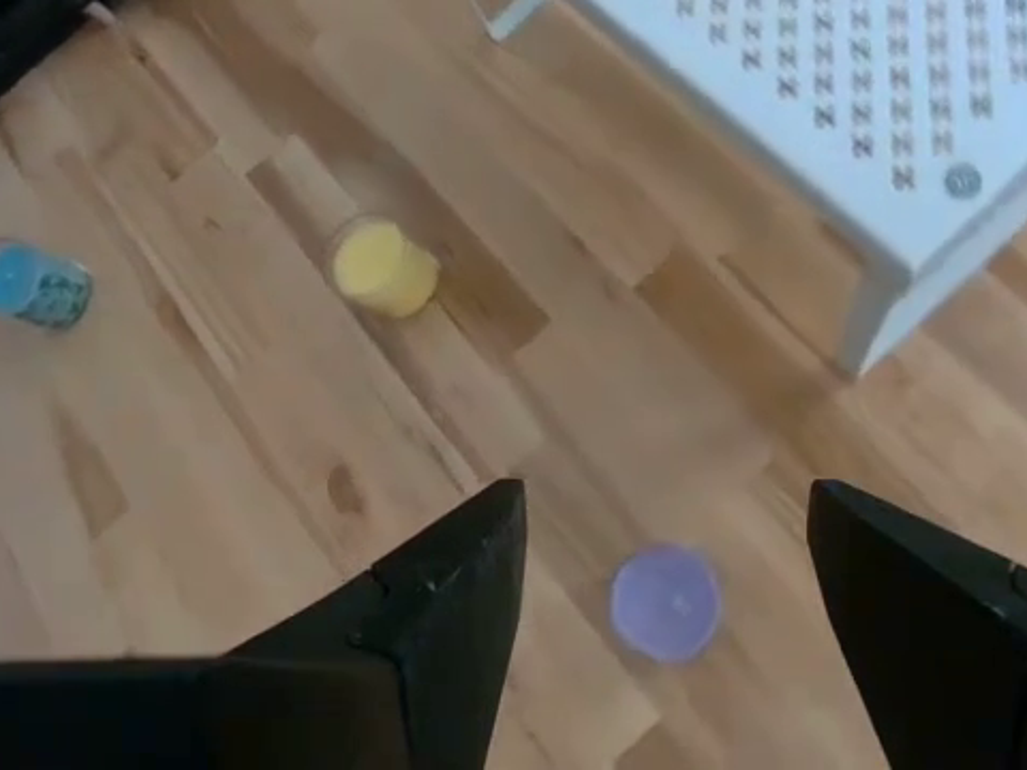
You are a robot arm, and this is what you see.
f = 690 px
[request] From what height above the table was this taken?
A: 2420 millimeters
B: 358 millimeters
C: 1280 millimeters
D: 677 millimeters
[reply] B
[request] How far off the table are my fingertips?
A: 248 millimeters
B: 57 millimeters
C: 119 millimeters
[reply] A
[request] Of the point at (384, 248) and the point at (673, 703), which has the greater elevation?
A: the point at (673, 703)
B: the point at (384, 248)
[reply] B
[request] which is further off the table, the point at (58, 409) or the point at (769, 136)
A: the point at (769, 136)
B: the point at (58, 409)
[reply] A
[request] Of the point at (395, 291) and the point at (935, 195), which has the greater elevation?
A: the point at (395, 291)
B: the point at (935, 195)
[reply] B
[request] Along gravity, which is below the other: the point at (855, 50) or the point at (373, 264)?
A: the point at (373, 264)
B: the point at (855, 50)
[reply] A
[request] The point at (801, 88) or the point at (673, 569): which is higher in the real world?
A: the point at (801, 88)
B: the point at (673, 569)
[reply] A
